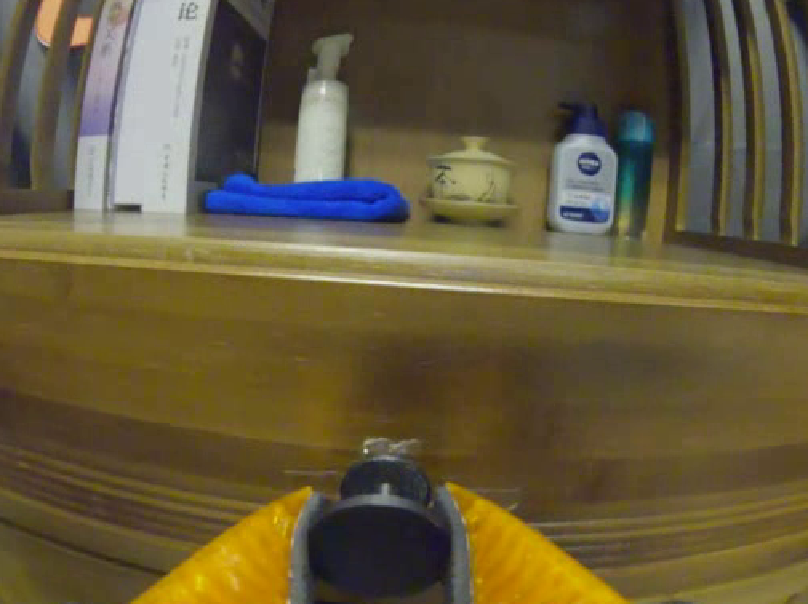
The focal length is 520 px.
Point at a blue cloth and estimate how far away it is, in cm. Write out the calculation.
Position in the image: (364, 200)
Edges: (210, 192), (407, 202)
Apparent size = √((407 − 210)² + (202 − 192)²) = 197 px
Actual size ≈ 13.8 cm
Distance = focal length × actual size ÷ apparent size = 520 × 13.8 ÷ 197 = 36.4 cm
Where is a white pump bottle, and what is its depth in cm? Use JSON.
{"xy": [320, 117], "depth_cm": 42.3}
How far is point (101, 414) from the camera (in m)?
0.152
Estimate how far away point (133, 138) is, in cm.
32.5
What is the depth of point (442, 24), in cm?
44.7
